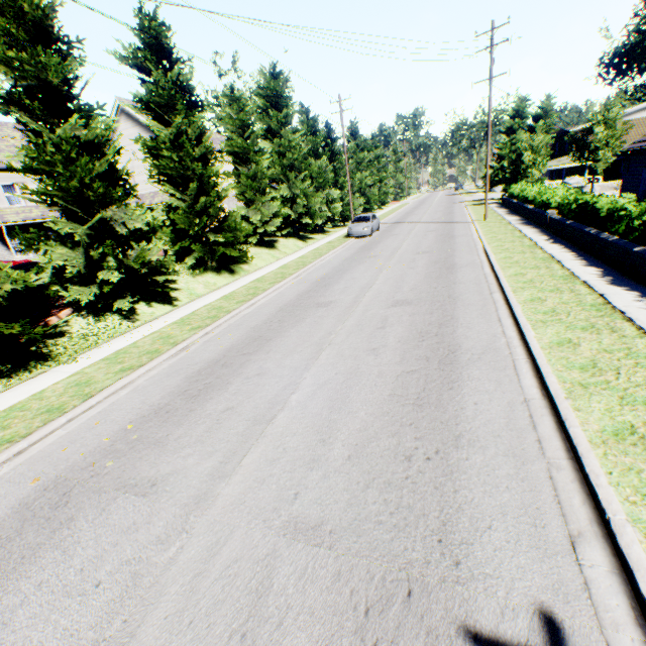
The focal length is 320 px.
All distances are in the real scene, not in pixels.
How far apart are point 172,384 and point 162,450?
241 cm

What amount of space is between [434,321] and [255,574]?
6978 mm

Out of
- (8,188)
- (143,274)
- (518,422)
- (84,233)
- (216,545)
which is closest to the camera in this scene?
(216,545)

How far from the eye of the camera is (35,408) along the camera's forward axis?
7125 millimetres

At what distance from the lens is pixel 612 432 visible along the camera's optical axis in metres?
4.23

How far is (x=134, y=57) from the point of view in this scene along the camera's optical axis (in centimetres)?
1373

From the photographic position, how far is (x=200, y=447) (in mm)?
5277

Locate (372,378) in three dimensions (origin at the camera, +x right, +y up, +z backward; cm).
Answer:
(100, -110, -648)

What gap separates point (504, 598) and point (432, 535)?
751 millimetres

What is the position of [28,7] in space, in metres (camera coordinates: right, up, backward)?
(-8.23, 8.83, -9.04)

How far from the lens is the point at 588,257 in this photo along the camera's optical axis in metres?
11.7

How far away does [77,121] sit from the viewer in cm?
1121

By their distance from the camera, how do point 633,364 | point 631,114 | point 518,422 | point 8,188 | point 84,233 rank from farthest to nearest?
point 631,114 > point 8,188 > point 84,233 > point 633,364 > point 518,422

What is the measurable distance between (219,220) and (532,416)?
56.9 feet

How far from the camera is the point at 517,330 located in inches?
296

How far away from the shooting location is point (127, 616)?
3133 mm

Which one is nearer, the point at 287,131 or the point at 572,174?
the point at 287,131

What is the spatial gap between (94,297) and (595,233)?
18.4 meters

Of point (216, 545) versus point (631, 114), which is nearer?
point (216, 545)

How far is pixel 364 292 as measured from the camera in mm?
12039

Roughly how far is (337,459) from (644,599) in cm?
313

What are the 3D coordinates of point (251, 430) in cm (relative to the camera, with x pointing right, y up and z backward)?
(-121, -183, -550)

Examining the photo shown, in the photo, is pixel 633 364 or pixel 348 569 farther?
pixel 633 364
